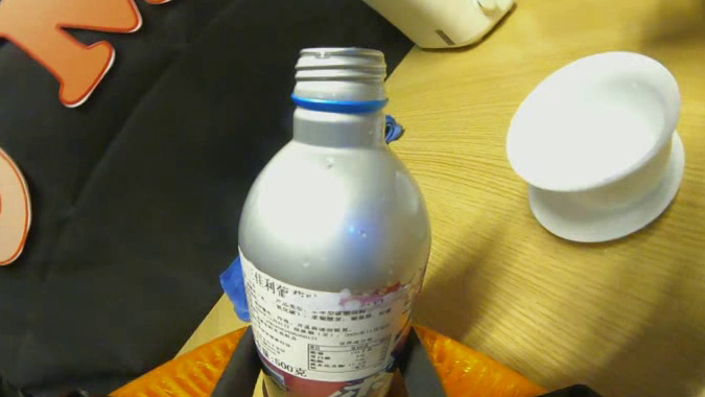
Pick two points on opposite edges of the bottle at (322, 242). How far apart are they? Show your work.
Physical size ≈ 5.2 cm
Edges: (238, 242), (429, 242)
Size in the image = 429 - 238 = 191 px
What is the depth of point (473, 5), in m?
0.32
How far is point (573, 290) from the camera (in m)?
0.11
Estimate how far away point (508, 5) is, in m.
0.32
